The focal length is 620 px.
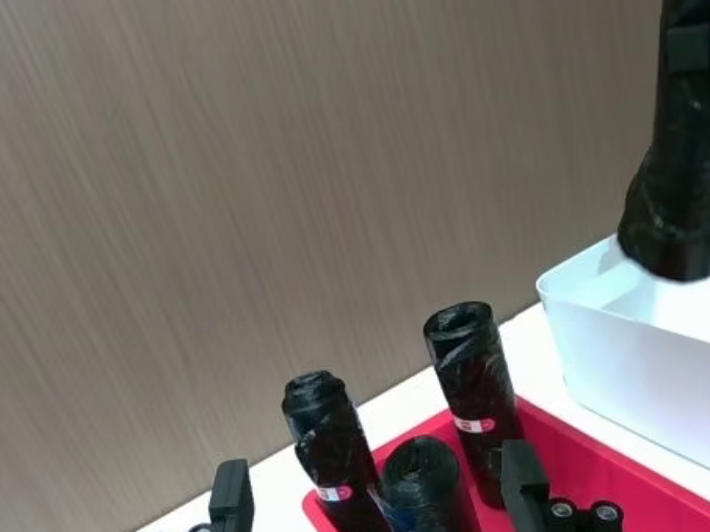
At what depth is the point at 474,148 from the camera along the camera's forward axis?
0.659 m

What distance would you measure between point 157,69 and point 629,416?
1.543 ft

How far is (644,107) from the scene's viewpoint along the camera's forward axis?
762mm

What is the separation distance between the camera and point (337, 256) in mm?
607

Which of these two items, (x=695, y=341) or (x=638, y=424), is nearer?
(x=695, y=341)

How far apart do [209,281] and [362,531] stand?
0.851 feet

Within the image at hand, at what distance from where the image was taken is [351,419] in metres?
0.383

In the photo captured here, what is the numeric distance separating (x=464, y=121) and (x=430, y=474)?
1.487 ft

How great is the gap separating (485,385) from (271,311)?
250 mm

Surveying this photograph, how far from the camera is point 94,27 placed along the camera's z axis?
47.4 centimetres

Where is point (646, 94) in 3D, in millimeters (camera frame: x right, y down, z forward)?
(358, -210, 758)

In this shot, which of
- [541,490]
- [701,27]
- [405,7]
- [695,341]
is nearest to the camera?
[541,490]

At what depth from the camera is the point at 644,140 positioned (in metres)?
0.771

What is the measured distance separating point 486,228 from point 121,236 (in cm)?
38.2

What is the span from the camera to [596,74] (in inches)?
28.22

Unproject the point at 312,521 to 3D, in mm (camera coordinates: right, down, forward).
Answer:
(-28, 166, 399)

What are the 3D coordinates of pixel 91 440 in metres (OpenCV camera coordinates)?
(-0.227, 0.150, 0.527)

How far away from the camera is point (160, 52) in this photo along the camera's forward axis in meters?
0.500

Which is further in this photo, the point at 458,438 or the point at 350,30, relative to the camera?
the point at 350,30

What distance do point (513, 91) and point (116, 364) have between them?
19.08 inches

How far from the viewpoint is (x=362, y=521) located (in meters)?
0.393

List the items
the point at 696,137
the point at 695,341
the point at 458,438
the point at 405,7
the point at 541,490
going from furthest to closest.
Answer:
the point at 405,7 → the point at 458,438 → the point at 695,341 → the point at 696,137 → the point at 541,490

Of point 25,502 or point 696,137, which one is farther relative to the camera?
point 25,502
